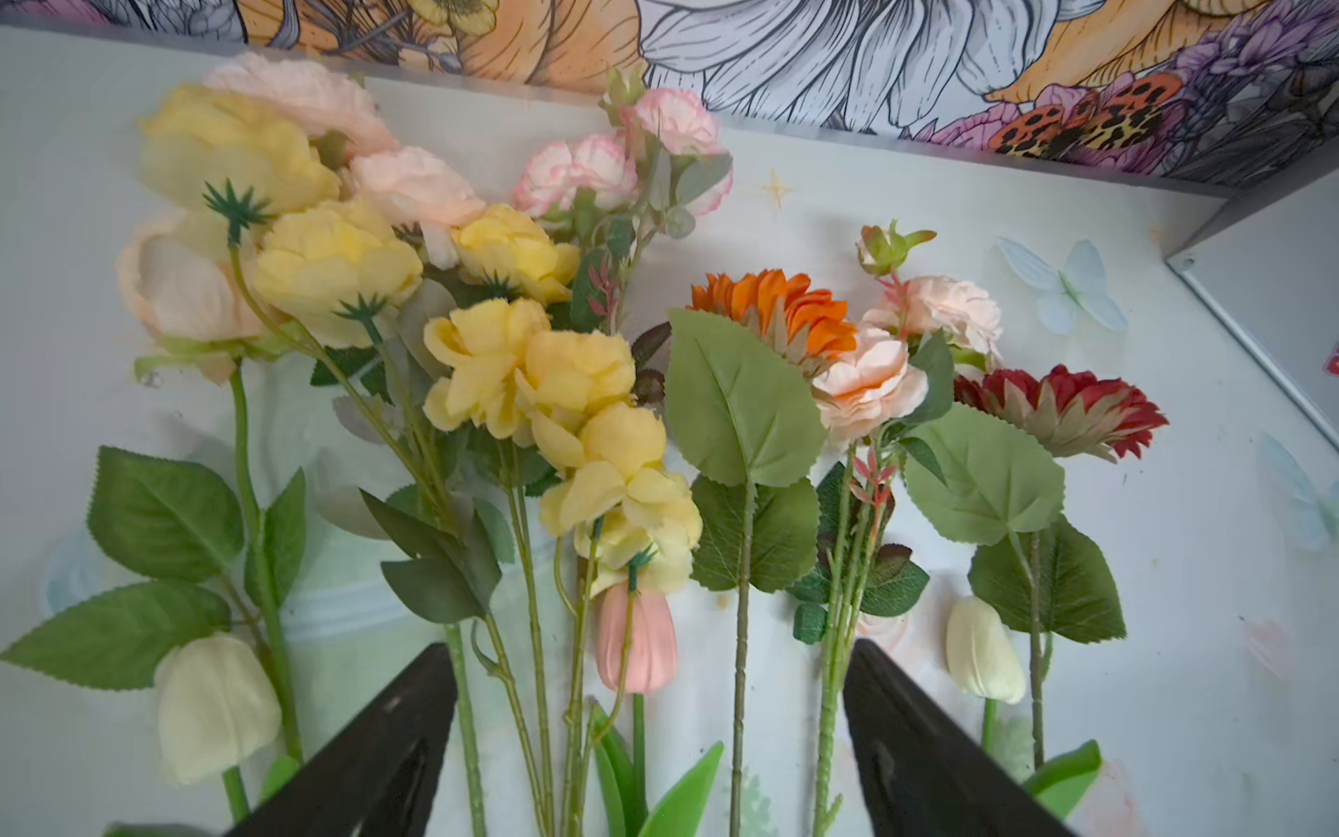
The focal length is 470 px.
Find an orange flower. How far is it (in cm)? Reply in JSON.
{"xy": [797, 318], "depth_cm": 21.6}
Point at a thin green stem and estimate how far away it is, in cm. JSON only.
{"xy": [750, 489], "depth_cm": 22.6}
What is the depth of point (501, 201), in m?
0.29
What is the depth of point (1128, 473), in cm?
32.5
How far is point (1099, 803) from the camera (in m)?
0.25
